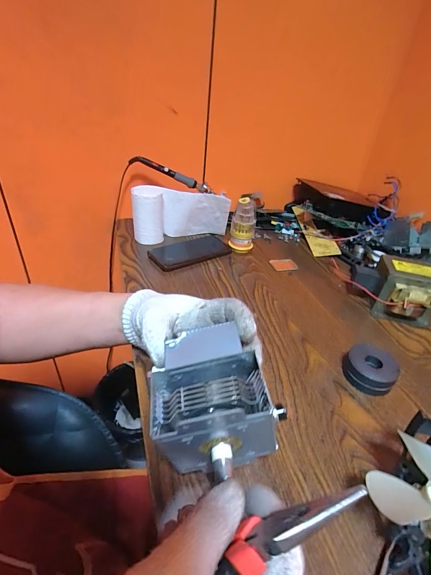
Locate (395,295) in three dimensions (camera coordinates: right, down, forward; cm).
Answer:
(28.0, 1.2, 47.5)

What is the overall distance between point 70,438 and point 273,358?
0.387m

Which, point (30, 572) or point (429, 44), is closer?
point (30, 572)

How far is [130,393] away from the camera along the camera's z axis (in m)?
1.007

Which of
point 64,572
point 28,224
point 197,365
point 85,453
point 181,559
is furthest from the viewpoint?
point 28,224

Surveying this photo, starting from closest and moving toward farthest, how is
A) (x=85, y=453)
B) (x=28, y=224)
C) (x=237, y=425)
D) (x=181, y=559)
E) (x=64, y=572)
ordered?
(x=181, y=559), (x=237, y=425), (x=64, y=572), (x=85, y=453), (x=28, y=224)

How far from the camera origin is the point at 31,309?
1.251 feet

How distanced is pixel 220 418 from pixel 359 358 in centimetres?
24.5

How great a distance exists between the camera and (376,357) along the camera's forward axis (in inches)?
15.49

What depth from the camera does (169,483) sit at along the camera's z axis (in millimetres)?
285

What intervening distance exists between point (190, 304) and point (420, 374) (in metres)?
0.328

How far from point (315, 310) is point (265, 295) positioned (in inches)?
3.36

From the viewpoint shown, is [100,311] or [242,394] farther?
[100,311]

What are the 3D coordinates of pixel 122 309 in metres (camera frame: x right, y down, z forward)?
(-0.112, 0.027, 0.371)

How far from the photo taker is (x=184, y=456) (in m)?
0.277

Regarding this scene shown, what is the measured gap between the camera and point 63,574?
30.4 centimetres

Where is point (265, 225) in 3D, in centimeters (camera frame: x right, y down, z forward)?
(12.2, -15.2, 74.7)

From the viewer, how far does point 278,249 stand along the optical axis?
26.13 inches

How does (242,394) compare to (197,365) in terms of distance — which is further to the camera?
(197,365)

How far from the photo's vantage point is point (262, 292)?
0.542m

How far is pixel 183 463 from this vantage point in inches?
10.87

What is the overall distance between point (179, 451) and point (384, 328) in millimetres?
372

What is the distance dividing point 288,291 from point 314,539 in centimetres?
35.6
